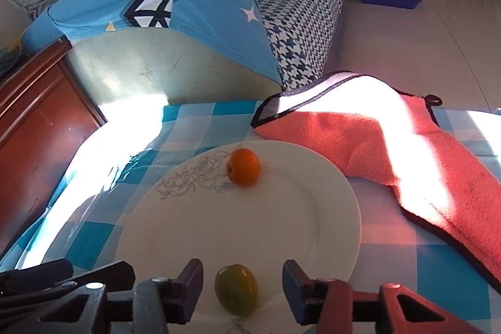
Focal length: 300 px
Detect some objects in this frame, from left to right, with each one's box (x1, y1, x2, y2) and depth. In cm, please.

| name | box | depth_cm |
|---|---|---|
| green fruit | [215, 264, 258, 317] | 17.9 |
| orange fruit | [227, 148, 260, 186] | 25.7 |

